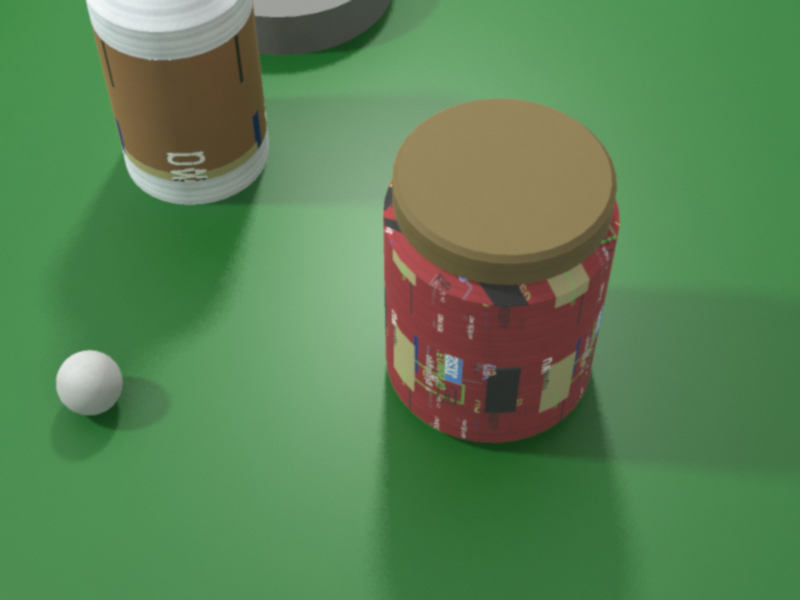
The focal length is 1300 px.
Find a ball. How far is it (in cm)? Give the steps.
Pixel: (89, 382)
Opposite edges: (66, 360), (112, 405)
Size in the image = sqrt((112 - 66)^2 + (405 - 360)^2) = 64 px
Physical size: about 2.4 cm
Depth = focal length * physical size / size in the image = 1300 * 2.4 / 64 = 48.8 cm
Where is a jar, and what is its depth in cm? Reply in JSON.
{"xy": [496, 266], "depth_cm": 41.9}
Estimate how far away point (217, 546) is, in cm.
47.8
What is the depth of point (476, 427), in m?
0.491
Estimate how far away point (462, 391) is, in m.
0.474
